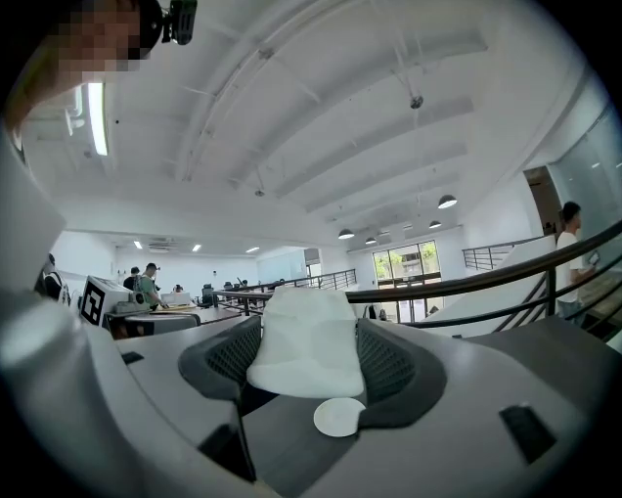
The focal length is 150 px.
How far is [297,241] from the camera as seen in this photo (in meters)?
5.233

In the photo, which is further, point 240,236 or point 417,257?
point 417,257

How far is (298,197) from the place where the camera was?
4996mm

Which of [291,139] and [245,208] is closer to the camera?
[291,139]

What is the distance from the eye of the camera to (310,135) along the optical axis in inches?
102.19

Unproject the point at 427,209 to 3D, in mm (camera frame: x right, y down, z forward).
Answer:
(5189, -1734, 5478)

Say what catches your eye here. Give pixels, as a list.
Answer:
- plate [339, 418]
- desk [282, 455]

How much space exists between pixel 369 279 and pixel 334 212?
3.571 metres

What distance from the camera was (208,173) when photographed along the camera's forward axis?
2.899 metres

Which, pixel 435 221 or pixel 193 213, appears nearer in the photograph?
pixel 193 213

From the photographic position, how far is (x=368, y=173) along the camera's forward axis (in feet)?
13.161

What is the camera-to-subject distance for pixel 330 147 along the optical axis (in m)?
2.979

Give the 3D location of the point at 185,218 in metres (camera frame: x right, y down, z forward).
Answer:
(-2.821, -0.683, 2.695)

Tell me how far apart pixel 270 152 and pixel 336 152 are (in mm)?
1592

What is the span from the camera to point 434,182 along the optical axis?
3.957m

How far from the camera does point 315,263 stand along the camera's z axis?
607.5 cm

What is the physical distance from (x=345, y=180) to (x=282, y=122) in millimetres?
2689

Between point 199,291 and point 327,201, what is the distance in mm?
6457
